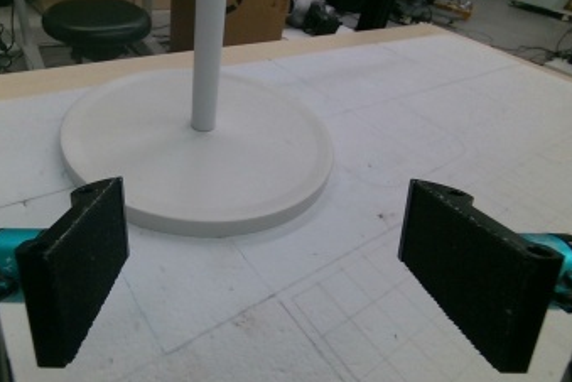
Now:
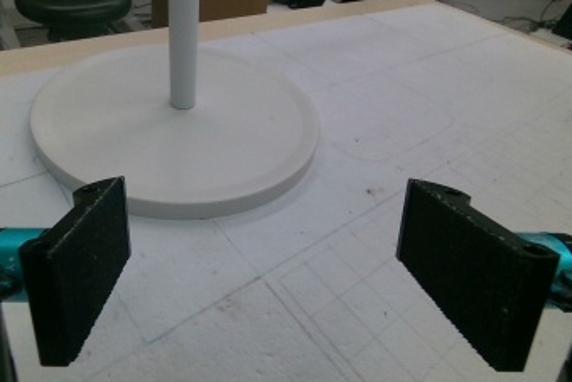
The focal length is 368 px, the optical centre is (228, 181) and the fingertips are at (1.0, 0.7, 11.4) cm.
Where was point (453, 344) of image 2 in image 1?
[463, 369]
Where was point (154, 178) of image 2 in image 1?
[174, 196]
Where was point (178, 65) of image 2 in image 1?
[200, 89]
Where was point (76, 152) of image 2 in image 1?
[102, 169]
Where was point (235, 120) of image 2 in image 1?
[252, 143]
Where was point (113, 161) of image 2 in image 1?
[137, 178]
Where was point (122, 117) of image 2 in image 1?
[145, 137]
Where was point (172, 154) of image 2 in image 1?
[192, 174]
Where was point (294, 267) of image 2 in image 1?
[307, 287]
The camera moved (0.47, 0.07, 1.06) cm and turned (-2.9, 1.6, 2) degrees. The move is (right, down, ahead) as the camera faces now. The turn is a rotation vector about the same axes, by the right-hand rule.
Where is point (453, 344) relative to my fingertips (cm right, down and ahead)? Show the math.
Match in image 1: (463, 369)
Lens distortion: small
With the camera's turn undone = (463, 369) rotated by (2.9, -1.6, -2) degrees = (449, 335)
Shift in y = 335 - 344 = -9 px, too small to triangulate
Depth ~ 17.1 cm
Right of the camera ~ 10.6 cm
Down from the camera ~ 7.7 cm
Offset = (right, down, depth) - fingertips = (10.6, 7.7, 17.1) - (1.0, 0.7, 11.4) = (9.6, 7.0, 5.7) cm
Between the fingers? no
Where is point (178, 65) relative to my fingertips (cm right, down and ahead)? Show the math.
Match in image 1: (200, 89)
Lens distortion: small
With the camera's turn undone = (200, 89) rotated by (2.9, -1.6, -2) degrees = (186, 70)
Shift in x = 186 - 178 = 8 px, too small to triangulate
Depth ~ 25.0 cm
Right of the camera = (x - centre x) * depth / focal length = (178 - 228) * 25.0 / 368 = -3.4 cm
Down from the camera = (y - centre y) * depth / focal length = (65 - 181) * 25.0 / 368 = -7.9 cm
Offset = (right, down, depth) - fingertips = (-3.4, -7.9, 25.0) - (1.0, 0.7, 11.4) = (-4.4, -8.6, 13.6) cm
Between the fingers? no
